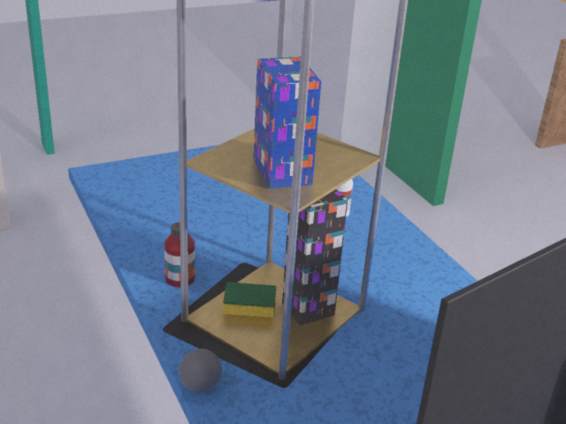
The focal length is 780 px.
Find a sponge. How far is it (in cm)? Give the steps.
Location: (249, 299)
Opposite edges: (224, 297), (275, 301)
Size in the image = √((275 - 224)² + (301 - 297)²) = 51 px
Physical size ≈ 9.0 cm
Distance = focal length × physical size / size in the image = 780 × 9.0 / 51 = 137.6 cm
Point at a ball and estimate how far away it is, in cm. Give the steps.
Location: (200, 370)
Opposite edges: (200, 349), (200, 392)
Size in the image = 392 - 349 = 43 px
Physical size ≈ 6.5 cm
Distance = focal length × physical size / size in the image = 780 × 6.5 / 43 = 117.9 cm
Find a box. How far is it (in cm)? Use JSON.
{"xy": [317, 258], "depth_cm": 129.9}
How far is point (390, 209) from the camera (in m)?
1.730
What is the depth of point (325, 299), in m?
1.358
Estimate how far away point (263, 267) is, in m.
1.506
